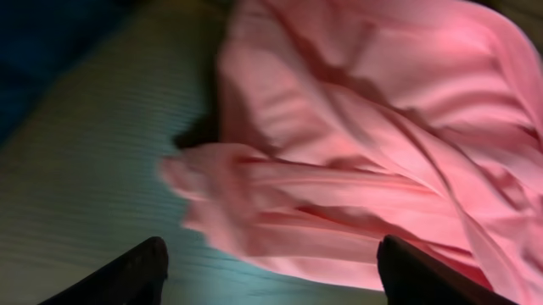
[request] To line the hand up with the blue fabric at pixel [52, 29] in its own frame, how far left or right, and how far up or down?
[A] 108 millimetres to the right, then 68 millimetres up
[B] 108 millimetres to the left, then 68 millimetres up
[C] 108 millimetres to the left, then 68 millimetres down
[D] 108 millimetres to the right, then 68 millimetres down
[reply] [B]
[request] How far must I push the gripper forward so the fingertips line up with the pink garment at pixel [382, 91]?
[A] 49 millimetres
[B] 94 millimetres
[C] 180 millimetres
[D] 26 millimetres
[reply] [B]
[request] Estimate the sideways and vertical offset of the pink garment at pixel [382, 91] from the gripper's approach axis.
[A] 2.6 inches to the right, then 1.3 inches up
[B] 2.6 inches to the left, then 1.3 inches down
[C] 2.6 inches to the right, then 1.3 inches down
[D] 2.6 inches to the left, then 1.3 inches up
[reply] [A]
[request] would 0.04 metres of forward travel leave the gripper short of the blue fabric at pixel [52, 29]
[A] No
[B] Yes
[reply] [B]
